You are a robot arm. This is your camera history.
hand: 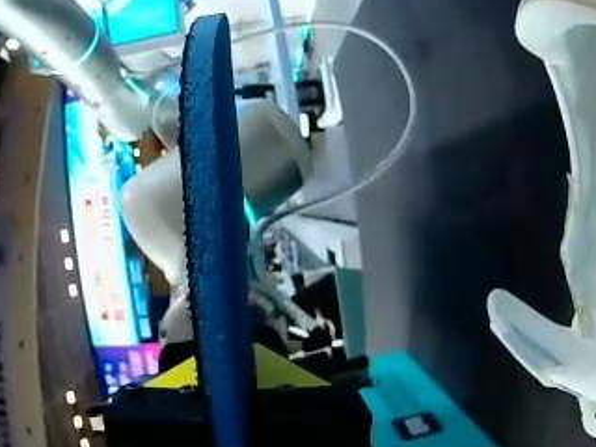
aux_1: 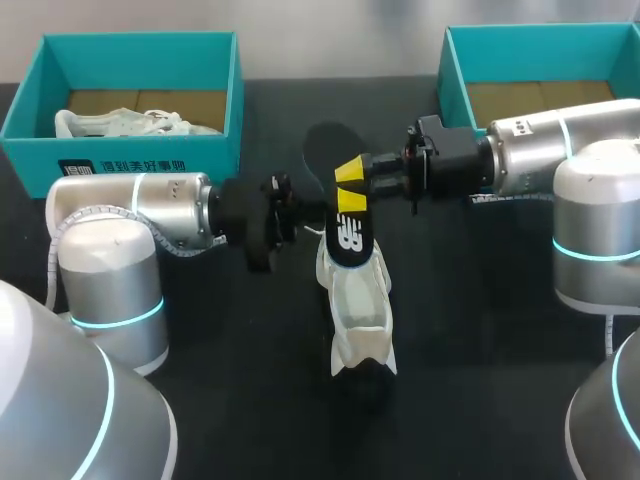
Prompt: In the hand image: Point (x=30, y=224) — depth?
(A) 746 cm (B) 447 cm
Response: B

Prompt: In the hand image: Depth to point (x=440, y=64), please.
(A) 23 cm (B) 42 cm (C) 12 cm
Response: B

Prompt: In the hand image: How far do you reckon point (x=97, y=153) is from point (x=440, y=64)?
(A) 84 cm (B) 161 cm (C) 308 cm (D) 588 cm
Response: D

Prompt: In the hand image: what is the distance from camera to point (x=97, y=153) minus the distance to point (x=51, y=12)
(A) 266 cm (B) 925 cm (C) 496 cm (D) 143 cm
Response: C

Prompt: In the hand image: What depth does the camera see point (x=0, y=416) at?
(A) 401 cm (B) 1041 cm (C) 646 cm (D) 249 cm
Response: A

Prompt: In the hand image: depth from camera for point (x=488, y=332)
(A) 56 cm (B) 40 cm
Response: B

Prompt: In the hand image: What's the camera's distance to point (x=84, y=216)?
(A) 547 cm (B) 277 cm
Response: A

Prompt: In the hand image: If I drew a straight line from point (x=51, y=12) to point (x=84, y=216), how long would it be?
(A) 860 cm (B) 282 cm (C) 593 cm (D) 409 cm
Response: C

